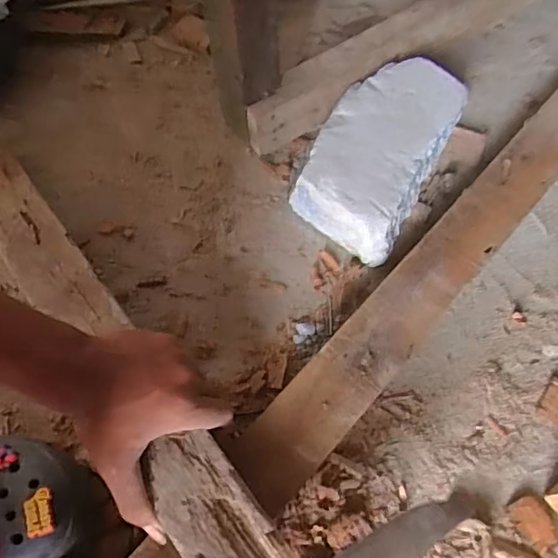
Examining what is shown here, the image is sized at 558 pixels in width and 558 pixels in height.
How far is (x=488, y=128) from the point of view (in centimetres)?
61.6

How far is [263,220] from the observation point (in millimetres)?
566

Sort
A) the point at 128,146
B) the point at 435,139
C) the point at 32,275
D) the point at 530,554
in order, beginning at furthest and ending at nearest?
the point at 128,146
the point at 435,139
the point at 32,275
the point at 530,554

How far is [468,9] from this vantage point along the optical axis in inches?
24.90

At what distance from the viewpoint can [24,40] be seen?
26.21 inches

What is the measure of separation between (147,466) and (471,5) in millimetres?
605

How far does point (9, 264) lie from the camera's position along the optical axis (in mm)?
481

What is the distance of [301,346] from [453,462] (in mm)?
163

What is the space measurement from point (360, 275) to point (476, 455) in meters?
0.191

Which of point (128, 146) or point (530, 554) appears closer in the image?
point (530, 554)

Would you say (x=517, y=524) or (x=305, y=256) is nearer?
(x=517, y=524)

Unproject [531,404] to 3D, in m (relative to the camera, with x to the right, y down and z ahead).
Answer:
(0.224, 0.111, 0.481)

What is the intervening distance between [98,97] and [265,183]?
0.783 feet

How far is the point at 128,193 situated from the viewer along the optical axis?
1.908 ft

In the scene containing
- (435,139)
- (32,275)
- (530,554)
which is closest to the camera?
(530,554)

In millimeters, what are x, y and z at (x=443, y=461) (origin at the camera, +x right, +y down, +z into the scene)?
(139, 154, 460)

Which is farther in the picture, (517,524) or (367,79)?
(367,79)

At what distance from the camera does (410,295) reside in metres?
0.483

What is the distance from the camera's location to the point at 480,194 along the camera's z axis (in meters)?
0.529

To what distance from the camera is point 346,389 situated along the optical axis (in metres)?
0.444

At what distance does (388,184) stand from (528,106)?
0.254 meters

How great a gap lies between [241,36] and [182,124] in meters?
0.171

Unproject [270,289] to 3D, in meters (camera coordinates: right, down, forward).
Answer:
(-0.009, 0.011, 0.529)
